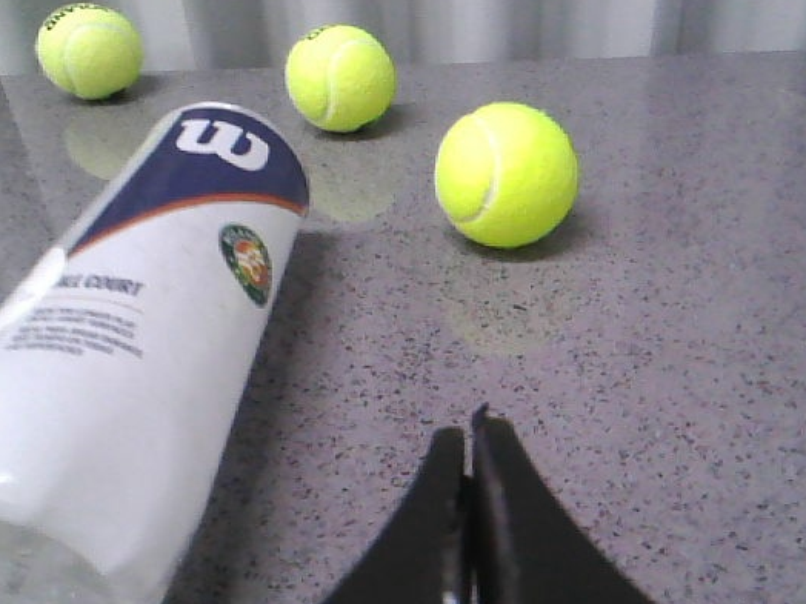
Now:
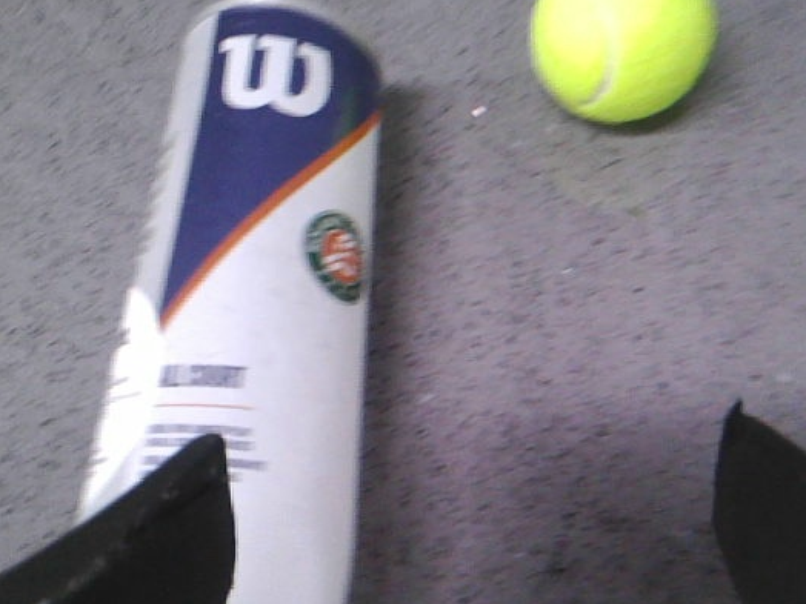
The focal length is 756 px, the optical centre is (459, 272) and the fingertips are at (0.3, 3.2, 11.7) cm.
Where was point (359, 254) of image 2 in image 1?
[265, 275]
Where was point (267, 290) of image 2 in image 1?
[180, 247]
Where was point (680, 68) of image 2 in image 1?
[552, 203]
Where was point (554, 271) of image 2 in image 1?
[444, 344]
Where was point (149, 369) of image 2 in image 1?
[48, 286]
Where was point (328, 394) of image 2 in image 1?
[215, 341]
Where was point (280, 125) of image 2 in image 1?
[221, 166]
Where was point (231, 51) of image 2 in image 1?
[190, 125]
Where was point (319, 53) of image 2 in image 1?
[262, 141]
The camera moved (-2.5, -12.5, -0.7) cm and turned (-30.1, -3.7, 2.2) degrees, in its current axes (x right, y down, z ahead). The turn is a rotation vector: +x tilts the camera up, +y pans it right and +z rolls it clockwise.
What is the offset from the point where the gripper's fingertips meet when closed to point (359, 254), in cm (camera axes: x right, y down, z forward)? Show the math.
In image 1: (265, 275)
Lens distortion: small
Without the rotation = (265, 275) rotated by (30.1, 3.7, -2.2) degrees = (284, -150)
Parallax in y = -150 - 254 = -404 px
Pixels from centre = -150 - 272 = -422 px
Depth = (focal length * move down - pixels from centre * move ahead) / parallax = (756 * (-12.5) - (-422) * (-0.7)) / (-404) = (-9450 - 295.4) / (-404) = -9745.4 / (-404) = 24.1 cm
Right of the camera = (x - centre x) * depth / focal length = (359 - 459) * 24.1 / 756 = -3.2 cm
Down from the camera = (y - centre y) * depth / focal length = (254 - 272) * 24.1 / 756 = -0.6 cm
Offset = (right, down, depth) - fingertips = (-3.2, -0.6, 24.1) - (0.3, 3.2, 11.7) = (-3.5, -3.8, 12.4) cm
Would closing now pinch that exact spot? no
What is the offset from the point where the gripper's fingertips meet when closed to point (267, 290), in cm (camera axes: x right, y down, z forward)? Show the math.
In image 1: (180, 247)
Lens distortion: small
Without the rotation = (180, 247) rotated by (30.1, 3.7, -2.2) degrees = (184, -181)
Parallax in y = -181 - 290 = -471 px
Pixels from centre = -181 - 272 = -453 px
Depth = (focal length * move down - pixels from centre * move ahead) / parallax = (756 * (-12.5) - (-453) * (-0.7)) / (-471) = (-9450 - 317.1) / (-471) = -9767.1 / (-471) = 20.7 cm
Right of the camera = (x - centre x) * depth / focal length = (267 - 459) * 20.7 / 756 = -5.3 cm
Down from the camera = (y - centre y) * depth / focal length = (290 - 272) * 20.7 / 756 = 0.5 cm
Offset = (right, down, depth) - fingertips = (-5.3, 0.5, 20.7) - (0.3, 3.2, 11.7) = (-5.6, -2.7, 9.0) cm
Would closing now pinch that exact spot? no
